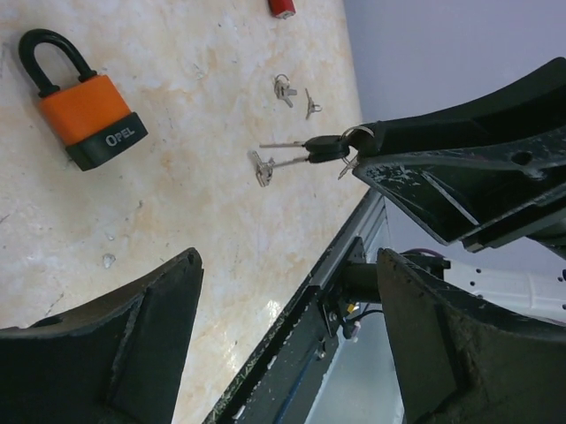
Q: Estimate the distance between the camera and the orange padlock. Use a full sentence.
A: The picture puts the orange padlock at a depth of 0.190 m.
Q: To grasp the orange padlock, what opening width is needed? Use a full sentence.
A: Edge to edge, the orange padlock spans 0.038 m.
